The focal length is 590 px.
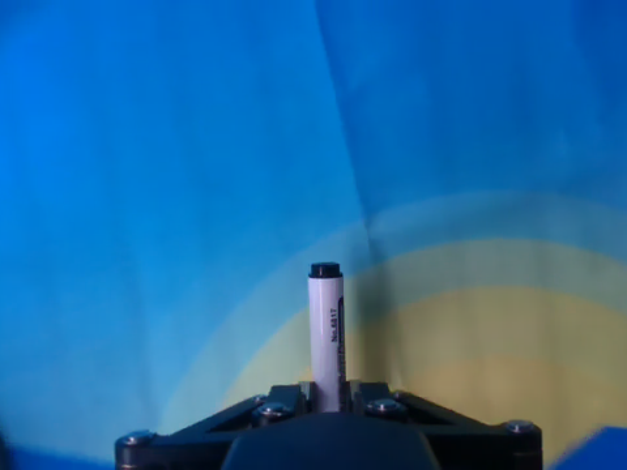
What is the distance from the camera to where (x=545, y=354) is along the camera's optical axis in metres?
0.402

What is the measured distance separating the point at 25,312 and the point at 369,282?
0.745 ft

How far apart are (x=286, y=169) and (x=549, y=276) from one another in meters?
0.189

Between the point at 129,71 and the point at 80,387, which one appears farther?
the point at 80,387

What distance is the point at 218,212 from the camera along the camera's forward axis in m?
0.384

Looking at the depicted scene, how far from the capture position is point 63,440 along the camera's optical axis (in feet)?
1.371

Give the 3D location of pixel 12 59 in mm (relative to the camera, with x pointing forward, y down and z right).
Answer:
(365, -106, -181)

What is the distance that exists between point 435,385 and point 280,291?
12.6cm

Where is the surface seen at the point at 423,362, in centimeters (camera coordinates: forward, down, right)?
(40.4, 8.8, 7.6)

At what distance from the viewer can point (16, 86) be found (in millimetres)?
369

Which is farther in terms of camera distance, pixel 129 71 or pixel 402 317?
pixel 402 317

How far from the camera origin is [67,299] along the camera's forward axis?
1.304 ft

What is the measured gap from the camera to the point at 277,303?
397mm

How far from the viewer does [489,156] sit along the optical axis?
1.230 ft

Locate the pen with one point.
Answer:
(328,336)

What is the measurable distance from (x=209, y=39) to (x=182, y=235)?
124mm

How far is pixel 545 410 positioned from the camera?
1.344 feet
